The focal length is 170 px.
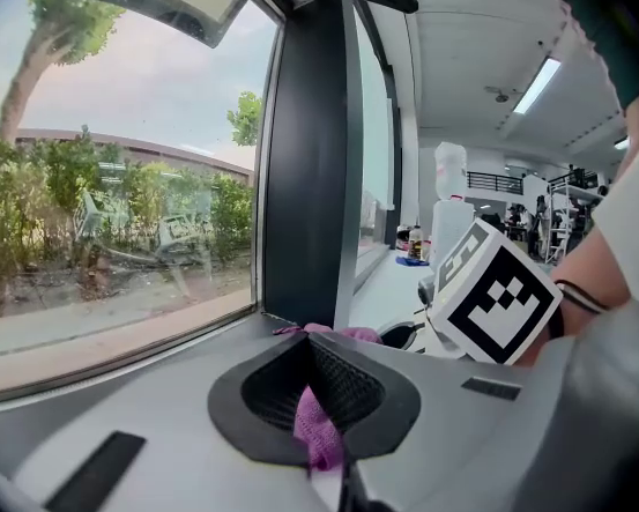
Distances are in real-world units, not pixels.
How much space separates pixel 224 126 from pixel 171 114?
0.229 feet

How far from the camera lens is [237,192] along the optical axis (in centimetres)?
21.1

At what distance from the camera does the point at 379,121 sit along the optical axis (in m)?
1.098

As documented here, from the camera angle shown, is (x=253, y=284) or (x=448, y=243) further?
(x=448, y=243)

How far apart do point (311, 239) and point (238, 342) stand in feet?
0.479

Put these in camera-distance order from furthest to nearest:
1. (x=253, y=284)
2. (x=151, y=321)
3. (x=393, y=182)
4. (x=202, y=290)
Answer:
(x=393, y=182)
(x=253, y=284)
(x=202, y=290)
(x=151, y=321)

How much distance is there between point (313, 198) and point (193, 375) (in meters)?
0.218

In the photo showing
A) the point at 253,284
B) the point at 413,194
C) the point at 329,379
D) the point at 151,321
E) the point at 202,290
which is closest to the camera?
the point at 329,379

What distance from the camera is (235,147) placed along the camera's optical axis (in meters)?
0.193

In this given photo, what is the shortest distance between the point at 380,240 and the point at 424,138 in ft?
10.582

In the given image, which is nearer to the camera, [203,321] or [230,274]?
[203,321]

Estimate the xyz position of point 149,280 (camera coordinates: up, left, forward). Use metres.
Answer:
(-0.026, 0.169, 0.129)

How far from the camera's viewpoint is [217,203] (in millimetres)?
189

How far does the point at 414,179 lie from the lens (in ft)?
7.446

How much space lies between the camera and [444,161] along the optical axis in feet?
3.797

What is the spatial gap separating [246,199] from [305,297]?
0.158 m

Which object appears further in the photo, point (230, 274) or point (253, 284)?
point (253, 284)

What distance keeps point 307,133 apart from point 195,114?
0.137 m

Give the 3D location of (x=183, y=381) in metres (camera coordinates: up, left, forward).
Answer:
(-0.110, 0.113, 0.105)

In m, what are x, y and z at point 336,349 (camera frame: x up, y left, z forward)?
(-0.047, -0.009, 0.082)

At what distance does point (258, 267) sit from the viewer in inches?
9.66

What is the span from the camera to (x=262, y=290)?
0.818 feet

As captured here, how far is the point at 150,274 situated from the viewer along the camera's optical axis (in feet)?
0.426
